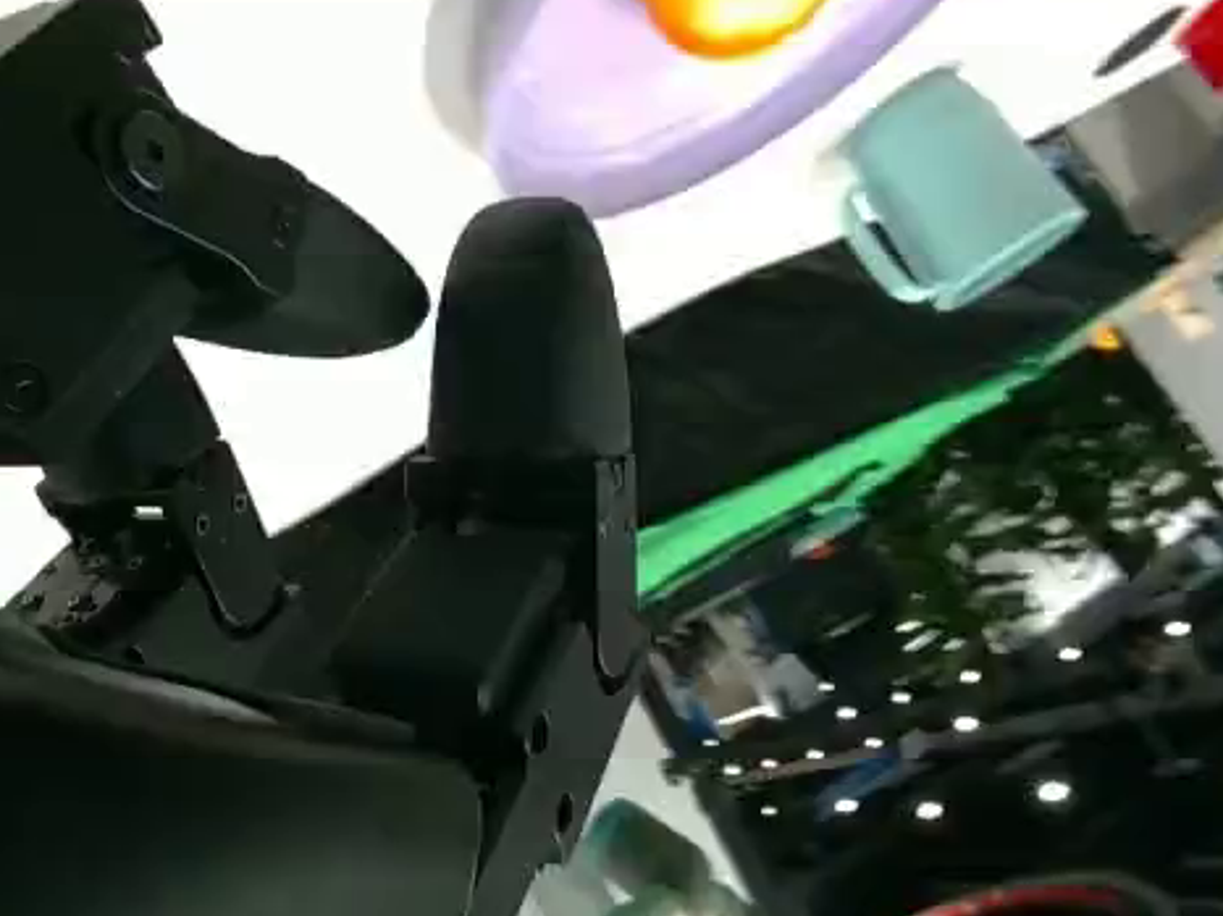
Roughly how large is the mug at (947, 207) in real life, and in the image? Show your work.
Actual size ≈ 11.2 cm
Endpoints: (868, 114), (1008, 278)
Apparent size = sqrt((1008 - 868)^2 + (278 - 114)^2) = 216 px
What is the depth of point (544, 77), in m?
0.305
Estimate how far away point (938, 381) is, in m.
1.023
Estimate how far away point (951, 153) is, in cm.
48.0
